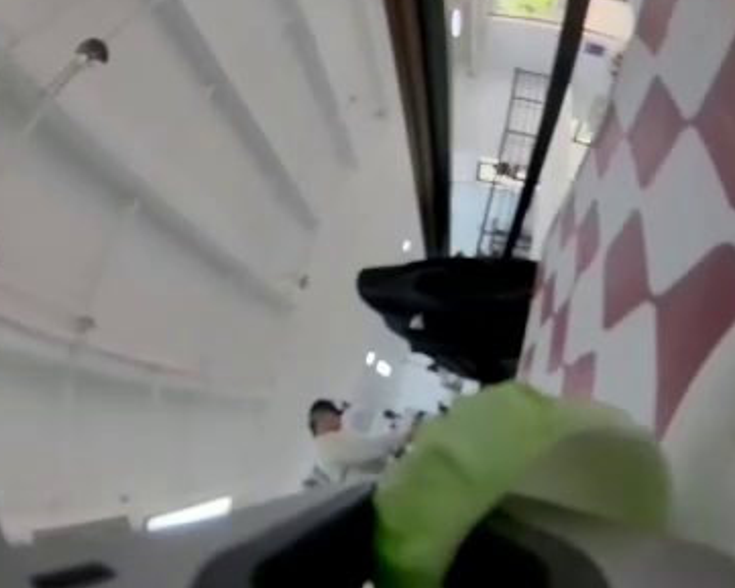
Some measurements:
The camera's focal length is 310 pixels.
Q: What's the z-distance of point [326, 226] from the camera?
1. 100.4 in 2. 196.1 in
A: 2.
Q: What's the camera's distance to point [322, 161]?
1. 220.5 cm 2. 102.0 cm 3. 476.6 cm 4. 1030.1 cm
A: 3.
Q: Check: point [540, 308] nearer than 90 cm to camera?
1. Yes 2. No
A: 1.
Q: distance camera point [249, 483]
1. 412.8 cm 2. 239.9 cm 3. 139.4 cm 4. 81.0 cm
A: 1.
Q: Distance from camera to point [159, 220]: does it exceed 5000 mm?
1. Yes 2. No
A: 2.
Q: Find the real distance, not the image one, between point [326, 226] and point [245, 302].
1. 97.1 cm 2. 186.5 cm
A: 2.
